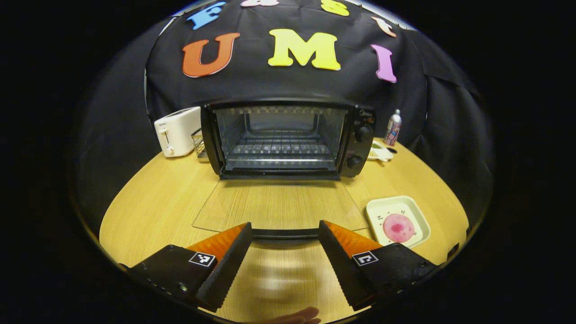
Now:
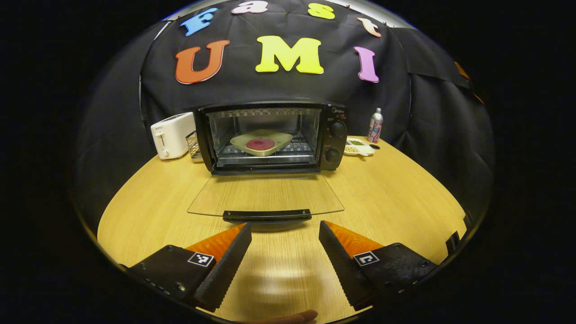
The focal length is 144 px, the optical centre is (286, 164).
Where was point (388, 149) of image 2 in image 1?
[405, 153]
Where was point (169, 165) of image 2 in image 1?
[174, 163]
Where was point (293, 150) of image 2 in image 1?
[310, 152]
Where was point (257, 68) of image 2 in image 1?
[270, 62]
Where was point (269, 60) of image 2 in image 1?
[283, 54]
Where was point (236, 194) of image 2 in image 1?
[247, 202]
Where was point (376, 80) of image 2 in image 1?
[394, 80]
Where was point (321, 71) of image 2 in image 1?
[338, 67]
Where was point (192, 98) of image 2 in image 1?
[200, 92]
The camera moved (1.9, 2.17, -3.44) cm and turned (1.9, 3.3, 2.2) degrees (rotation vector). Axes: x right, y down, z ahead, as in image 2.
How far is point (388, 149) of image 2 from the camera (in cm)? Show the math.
In image 1: (405, 153)
Lens distortion: too large to triangulate
Depth by eye ≈ 49.9 cm
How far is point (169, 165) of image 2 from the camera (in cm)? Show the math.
In image 1: (174, 163)
Lens distortion: too large to triangulate
Depth by eye ≈ 37.2 cm
